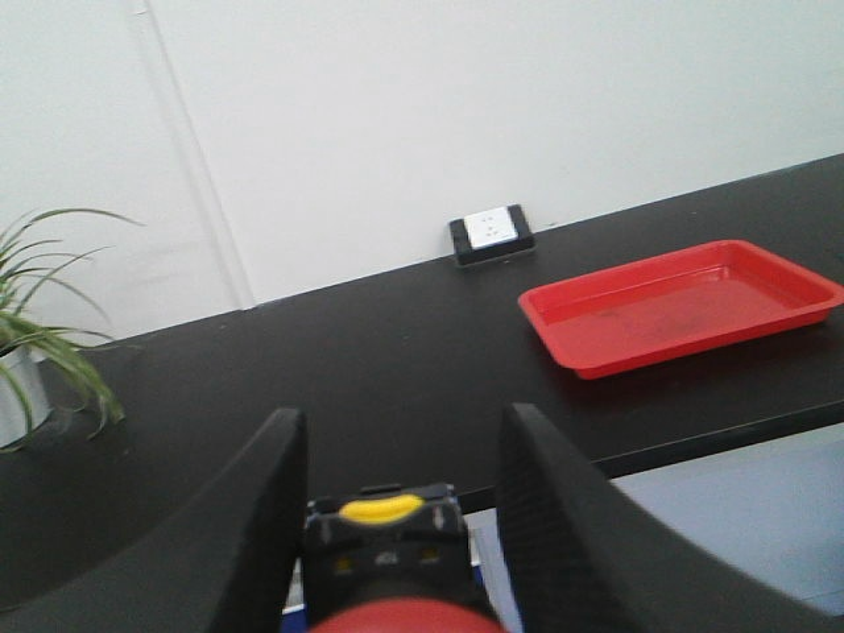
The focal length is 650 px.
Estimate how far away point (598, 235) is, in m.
1.21
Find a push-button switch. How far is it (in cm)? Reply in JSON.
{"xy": [385, 538], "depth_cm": 10.4}
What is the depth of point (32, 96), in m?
1.18
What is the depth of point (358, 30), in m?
1.17
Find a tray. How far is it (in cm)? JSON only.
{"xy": [686, 297], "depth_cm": 87.9}
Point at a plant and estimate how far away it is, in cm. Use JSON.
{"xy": [40, 331], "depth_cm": 98.0}
